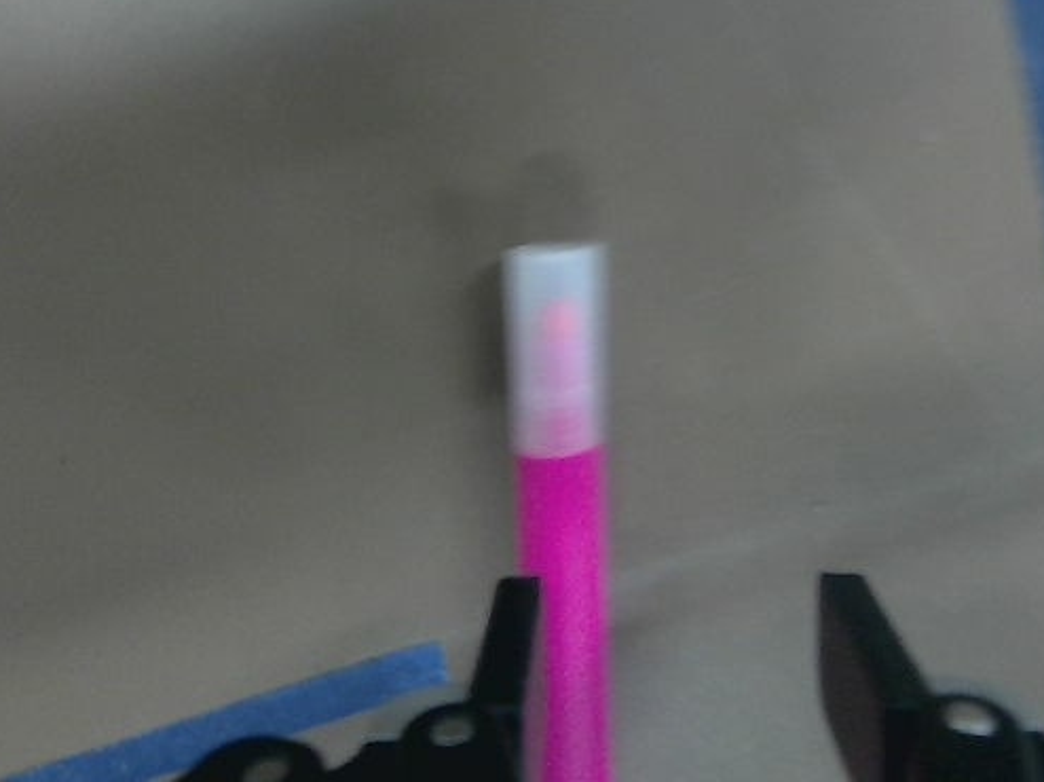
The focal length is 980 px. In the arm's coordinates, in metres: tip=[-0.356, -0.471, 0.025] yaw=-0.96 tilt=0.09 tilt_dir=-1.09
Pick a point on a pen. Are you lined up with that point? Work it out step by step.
Pen: pixel (563, 508)
Spot straight below the gripper: (653, 550)
Error right in the image ≈ -0.019 m
Error up in the image ≈ 0.013 m
Image right, in the arm's axes = (cos(yaw), sin(yaw)) = (cos(-0.96), sin(-0.96)) = (0.574, -0.819)
Image up, in the arm's axes = (-sin(yaw), cos(yaw)) = (0.819, 0.574)
Move = error right × image right + error up × image up = -0.019 × (0.574, -0.819) + 0.013 × (0.819, 0.574) = (0.000, 0.023) m
Goal = tip + move = (-0.356, -0.471) + (0.000, 0.023) = (-0.356, -0.448) m
Distance to move = √(0.000² + 0.023²) = 0.023 m
Lined up (within 0.02 m)? 0.023 ≥ 0.02, so no
